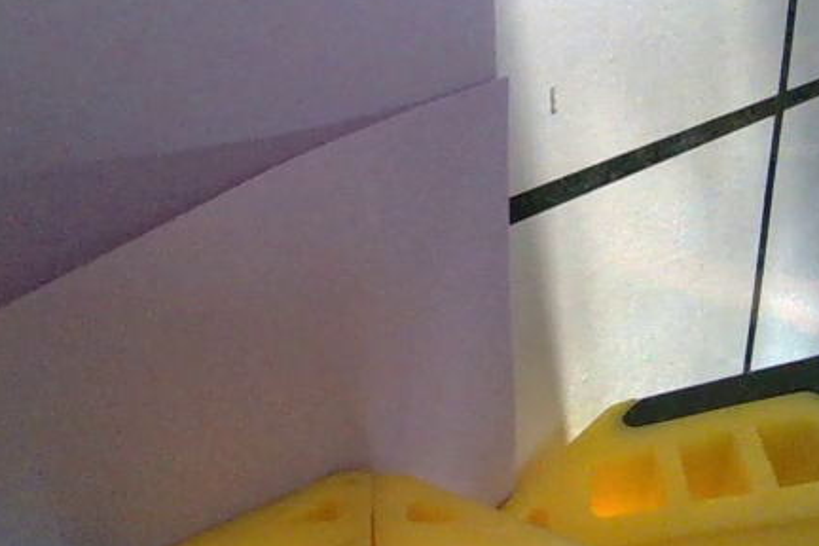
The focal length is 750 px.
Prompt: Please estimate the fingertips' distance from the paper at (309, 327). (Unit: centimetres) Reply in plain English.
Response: Roughly 3 centimeters.

